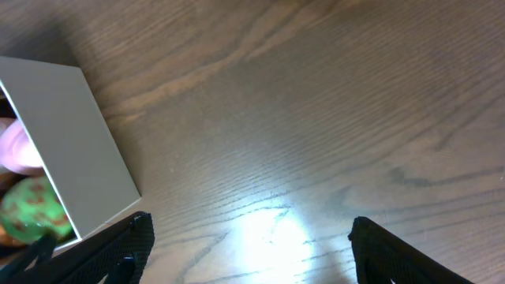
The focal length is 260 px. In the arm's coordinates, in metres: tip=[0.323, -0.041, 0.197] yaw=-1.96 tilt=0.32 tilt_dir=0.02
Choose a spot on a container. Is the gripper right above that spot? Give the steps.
Container: at (71, 150)
Going straight down, the gripper lands at: (274, 147)
Error right in the picture ≈ -0.205 m
Error up in the picture ≈ 0.002 m
Picture right, in the arm's axes = (cos(yaw), sin(yaw)) = (cos(-1.96), sin(-1.96)) = (-0.379, -0.925)
Picture up, in the arm's axes = (-sin(yaw), cos(yaw)) = (0.925, -0.379)
Move = error right × picture right + error up × picture up = -0.205 × (-0.379, -0.925) + 0.002 × (0.925, -0.379) = (0.080, 0.189) m
New position = tip + move = (0.323, -0.041) + (0.080, 0.189) = (0.403, 0.148) m
Length of the move = √(0.080² + 0.189²) = 0.205 m
Lined up (within 0.02 m)? 0.205 ≥ 0.02, so no
